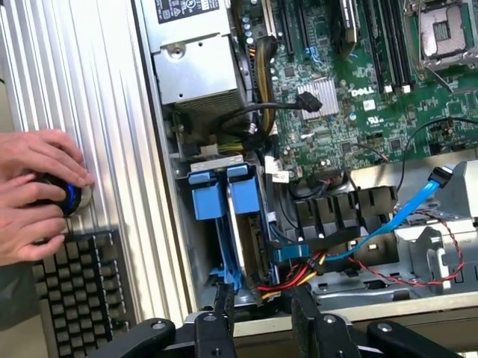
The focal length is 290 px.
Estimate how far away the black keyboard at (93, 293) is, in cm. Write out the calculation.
True span ≈ 12.3 cm
Opposite edges: (40, 303), (128, 287)
Apparent span = √((128 − 40)² + (303 − 287)²) = 89 px
Depth = focal length × true span / apparent span = 290 × 12.3 / 89 = 40.1 cm
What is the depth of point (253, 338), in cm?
23.3
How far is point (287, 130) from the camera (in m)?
0.374
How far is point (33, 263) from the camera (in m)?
0.405
